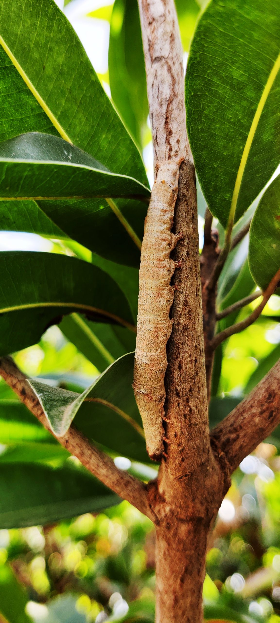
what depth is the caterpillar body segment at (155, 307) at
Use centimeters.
8.8 centimeters

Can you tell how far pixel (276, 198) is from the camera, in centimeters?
9.2 centimeters

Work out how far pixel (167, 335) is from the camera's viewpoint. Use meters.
0.088 meters

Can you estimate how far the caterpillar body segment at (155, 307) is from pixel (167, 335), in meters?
0.006 meters

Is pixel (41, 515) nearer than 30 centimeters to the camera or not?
Yes

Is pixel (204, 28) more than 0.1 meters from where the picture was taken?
No

